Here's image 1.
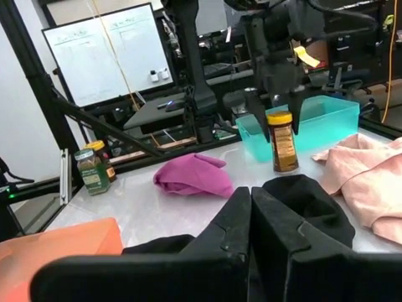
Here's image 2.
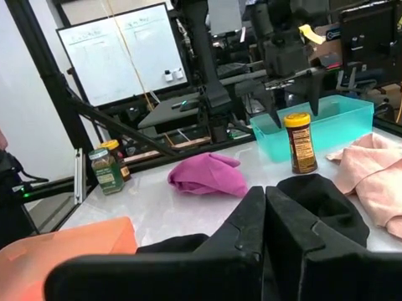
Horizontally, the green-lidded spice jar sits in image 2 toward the left.
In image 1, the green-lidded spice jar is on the left.
